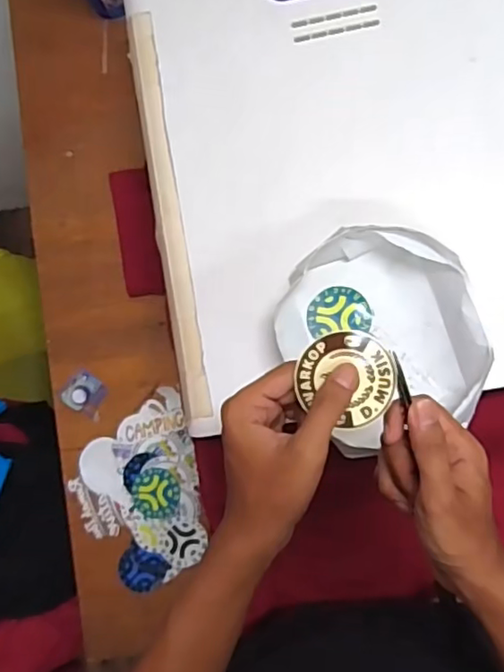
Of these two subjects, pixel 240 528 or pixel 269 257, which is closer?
pixel 240 528

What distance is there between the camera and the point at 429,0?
0.56 m

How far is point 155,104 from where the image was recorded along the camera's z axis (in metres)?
0.60

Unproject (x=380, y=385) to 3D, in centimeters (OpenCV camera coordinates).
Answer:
(8.6, 3.3, 39.1)

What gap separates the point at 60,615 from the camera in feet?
2.95

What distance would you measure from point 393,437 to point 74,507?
1.557 ft

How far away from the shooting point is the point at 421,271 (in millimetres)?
531

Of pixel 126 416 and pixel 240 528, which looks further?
pixel 126 416

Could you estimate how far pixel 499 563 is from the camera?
36.8 cm

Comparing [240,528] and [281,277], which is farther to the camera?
[281,277]

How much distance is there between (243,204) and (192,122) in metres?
0.09

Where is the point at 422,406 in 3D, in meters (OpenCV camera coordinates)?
(0.109, 0.045, 0.376)

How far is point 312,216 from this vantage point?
0.56m

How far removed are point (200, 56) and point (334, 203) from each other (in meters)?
0.20

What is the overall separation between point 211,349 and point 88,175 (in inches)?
14.21

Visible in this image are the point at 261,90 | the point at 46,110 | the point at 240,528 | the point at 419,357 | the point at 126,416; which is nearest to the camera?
the point at 240,528

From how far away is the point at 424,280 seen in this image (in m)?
0.53

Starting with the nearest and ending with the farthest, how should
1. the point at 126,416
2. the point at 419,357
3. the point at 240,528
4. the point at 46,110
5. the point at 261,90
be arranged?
1. the point at 240,528
2. the point at 419,357
3. the point at 261,90
4. the point at 126,416
5. the point at 46,110

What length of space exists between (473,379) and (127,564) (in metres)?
0.45

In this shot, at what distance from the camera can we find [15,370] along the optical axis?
153.9 cm

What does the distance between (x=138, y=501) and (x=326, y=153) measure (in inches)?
17.35

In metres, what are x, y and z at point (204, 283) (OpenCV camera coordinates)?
(-0.044, -0.049, 0.572)

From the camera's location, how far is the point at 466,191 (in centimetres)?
54.4
